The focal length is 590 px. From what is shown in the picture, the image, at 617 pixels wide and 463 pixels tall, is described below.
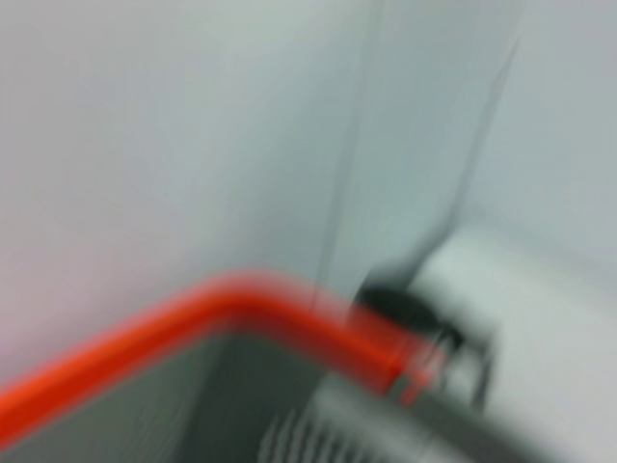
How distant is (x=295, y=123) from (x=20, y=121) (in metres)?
0.194

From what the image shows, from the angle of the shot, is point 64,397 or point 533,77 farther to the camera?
point 533,77

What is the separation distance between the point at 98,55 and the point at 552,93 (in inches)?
25.33

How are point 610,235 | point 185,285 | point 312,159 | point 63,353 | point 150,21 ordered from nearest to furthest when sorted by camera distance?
point 150,21 → point 63,353 → point 185,285 → point 312,159 → point 610,235

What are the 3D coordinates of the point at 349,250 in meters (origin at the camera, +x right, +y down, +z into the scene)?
(0.044, 0.014, 0.553)

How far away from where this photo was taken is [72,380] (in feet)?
0.915

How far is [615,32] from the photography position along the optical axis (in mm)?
677

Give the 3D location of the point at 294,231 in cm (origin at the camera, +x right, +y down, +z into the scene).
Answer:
(-0.6, -0.3, 45.7)

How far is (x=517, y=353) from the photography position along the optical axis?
0.597 metres

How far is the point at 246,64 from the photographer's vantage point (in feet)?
1.085

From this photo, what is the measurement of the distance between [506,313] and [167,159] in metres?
0.461

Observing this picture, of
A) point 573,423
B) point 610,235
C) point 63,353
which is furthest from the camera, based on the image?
point 610,235

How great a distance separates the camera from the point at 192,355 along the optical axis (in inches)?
13.66

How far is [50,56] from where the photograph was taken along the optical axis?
0.236 m

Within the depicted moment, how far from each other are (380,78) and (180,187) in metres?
0.217

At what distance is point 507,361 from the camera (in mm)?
586

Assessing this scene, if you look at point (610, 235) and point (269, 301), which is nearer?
point (269, 301)

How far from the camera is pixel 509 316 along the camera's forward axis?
2.098ft

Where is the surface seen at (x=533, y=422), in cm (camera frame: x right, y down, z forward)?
(20.6, 16.8, 52.8)

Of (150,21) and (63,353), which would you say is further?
(63,353)

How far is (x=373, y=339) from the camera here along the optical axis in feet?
1.108

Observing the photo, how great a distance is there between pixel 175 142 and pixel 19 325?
0.391 feet

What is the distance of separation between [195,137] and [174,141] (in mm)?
15
